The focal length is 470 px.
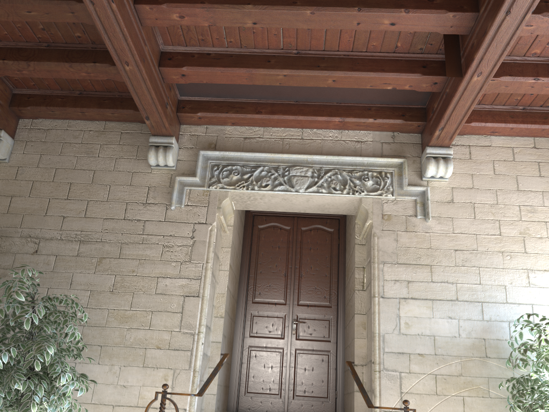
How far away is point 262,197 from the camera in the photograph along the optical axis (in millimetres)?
4025

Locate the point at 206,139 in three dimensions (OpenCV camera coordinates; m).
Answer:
(-0.60, -0.77, 4.14)

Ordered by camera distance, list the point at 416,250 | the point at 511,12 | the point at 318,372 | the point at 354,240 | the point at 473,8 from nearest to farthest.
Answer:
the point at 511,12, the point at 473,8, the point at 416,250, the point at 354,240, the point at 318,372

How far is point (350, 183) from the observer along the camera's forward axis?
391 cm

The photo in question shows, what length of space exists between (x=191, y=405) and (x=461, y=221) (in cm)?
251

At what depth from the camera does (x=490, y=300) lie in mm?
3576

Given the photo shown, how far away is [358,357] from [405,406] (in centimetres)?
59

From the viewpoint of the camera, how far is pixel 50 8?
3003mm

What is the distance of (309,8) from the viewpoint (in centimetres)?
289

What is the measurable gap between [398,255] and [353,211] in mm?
645

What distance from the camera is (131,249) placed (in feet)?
12.5

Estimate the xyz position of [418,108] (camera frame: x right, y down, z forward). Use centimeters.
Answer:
(120, -100, 397)

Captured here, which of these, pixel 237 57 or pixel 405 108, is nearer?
pixel 237 57

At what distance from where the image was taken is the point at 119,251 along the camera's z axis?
3805mm

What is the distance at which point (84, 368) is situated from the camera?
3.50 metres

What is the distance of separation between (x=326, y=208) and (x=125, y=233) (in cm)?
171

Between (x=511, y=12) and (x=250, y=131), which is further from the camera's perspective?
(x=250, y=131)

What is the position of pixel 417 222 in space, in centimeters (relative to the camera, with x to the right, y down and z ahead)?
(115, -4, 381)

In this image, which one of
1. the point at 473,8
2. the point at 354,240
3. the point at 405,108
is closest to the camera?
the point at 473,8

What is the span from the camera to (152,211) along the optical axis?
3.92 m

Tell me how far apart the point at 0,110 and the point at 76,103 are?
613mm

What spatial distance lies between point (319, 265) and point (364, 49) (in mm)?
2272
